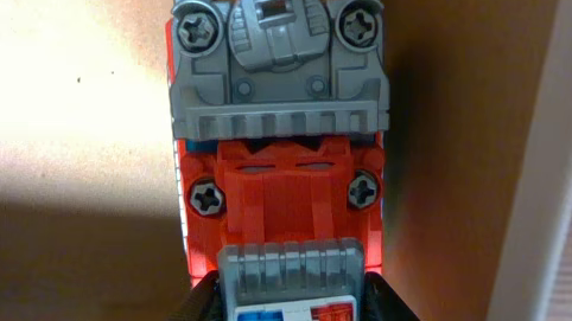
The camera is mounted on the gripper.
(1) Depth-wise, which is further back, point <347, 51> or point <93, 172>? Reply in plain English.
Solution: Point <93, 172> is further.
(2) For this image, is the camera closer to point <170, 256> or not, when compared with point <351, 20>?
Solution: no
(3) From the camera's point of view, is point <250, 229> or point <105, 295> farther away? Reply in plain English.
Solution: My answer is point <105, 295>.
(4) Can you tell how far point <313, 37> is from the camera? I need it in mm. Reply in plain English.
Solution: Maybe 99 mm.
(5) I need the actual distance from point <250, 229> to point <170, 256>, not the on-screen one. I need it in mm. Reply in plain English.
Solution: About 84 mm apart.
